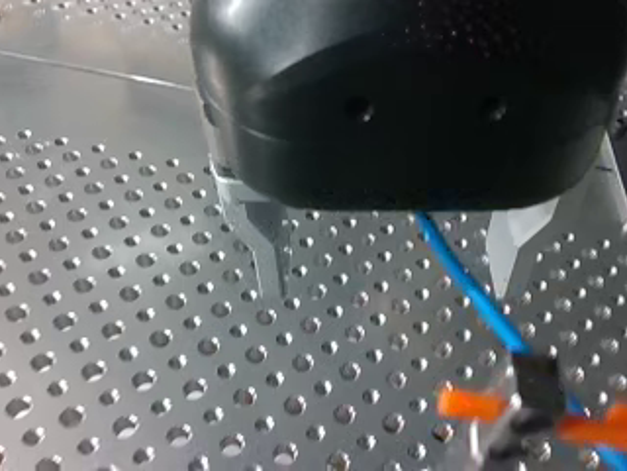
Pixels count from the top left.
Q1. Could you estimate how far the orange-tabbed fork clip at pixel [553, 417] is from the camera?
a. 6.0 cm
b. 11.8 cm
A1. a

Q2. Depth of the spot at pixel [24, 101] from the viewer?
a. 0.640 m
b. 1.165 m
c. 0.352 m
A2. c

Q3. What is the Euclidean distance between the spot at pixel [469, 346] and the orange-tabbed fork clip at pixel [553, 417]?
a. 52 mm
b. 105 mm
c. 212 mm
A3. c

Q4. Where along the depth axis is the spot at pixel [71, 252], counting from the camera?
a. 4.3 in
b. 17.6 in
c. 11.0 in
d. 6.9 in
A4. c

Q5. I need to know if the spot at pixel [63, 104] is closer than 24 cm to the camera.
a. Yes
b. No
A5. b

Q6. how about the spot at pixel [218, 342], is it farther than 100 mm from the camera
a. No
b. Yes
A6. b

